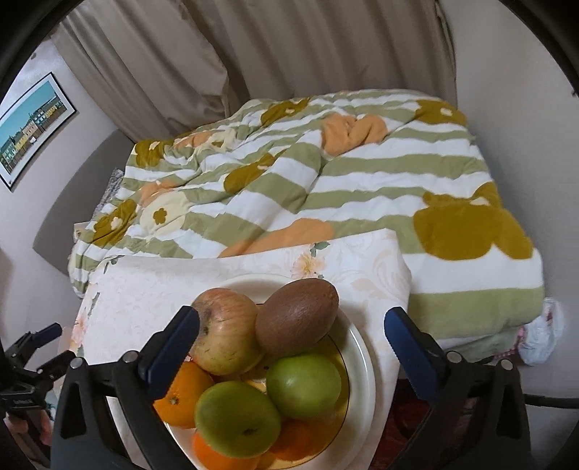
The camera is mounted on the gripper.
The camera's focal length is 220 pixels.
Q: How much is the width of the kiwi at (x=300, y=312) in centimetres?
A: 4.2 cm.
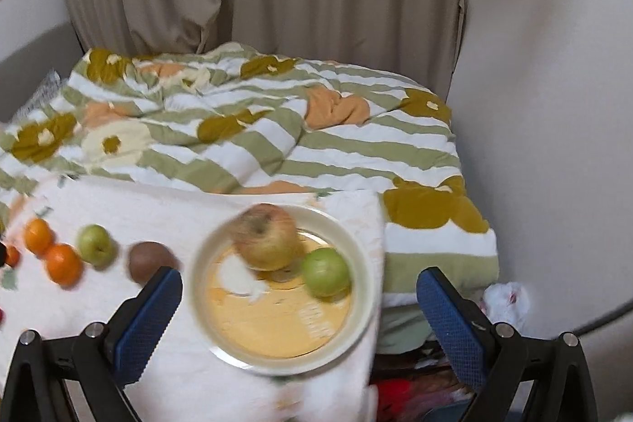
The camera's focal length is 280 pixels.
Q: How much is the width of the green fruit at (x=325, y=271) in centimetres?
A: 4.6 cm.
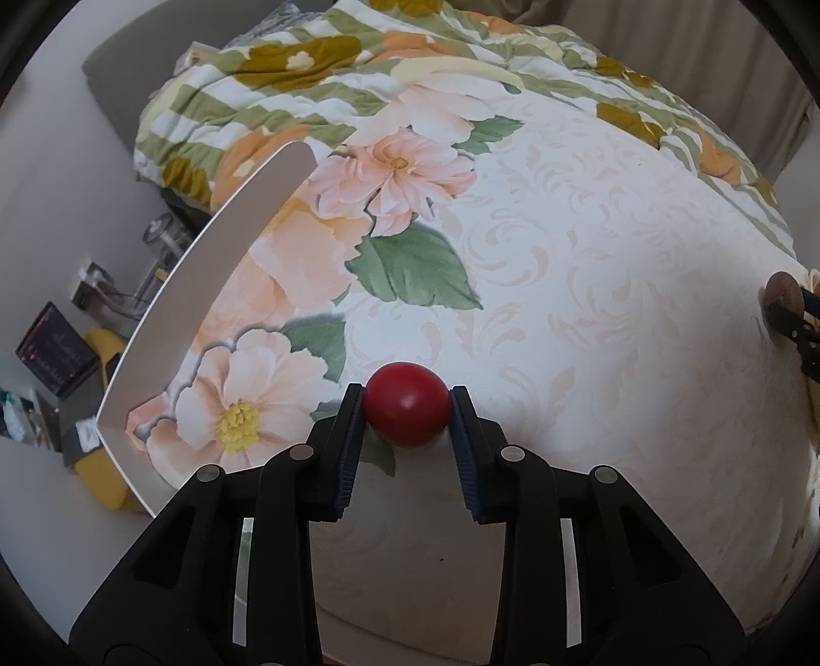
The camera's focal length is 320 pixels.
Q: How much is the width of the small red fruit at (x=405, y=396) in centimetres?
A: 3.1 cm.
